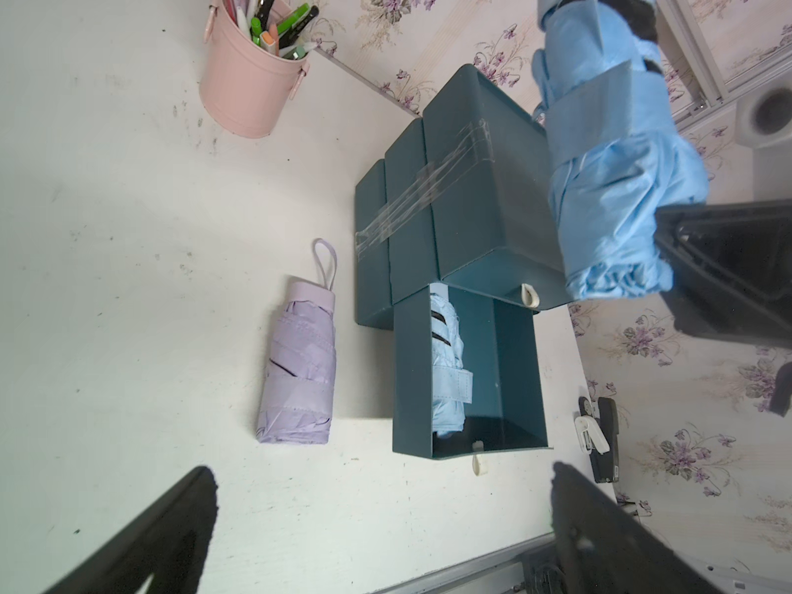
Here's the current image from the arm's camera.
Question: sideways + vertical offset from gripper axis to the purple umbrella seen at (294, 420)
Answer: Left: 8.8 centimeters / down: 15.1 centimeters.

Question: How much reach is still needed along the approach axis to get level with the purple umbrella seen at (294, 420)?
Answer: 16.6 centimeters.

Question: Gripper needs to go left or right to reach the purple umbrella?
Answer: Left.

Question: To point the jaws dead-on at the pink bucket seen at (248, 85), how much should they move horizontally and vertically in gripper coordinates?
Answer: Left: 15.3 centimeters / up: 11.3 centimeters.

